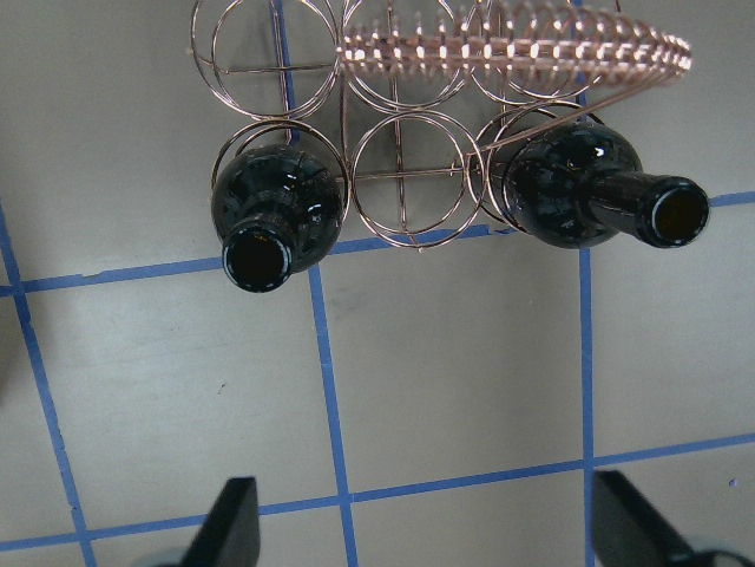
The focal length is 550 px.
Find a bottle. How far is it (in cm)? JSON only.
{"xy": [276, 197], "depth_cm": 25.5}
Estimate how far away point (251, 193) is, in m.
0.28
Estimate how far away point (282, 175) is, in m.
0.28
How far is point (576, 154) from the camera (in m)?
0.29
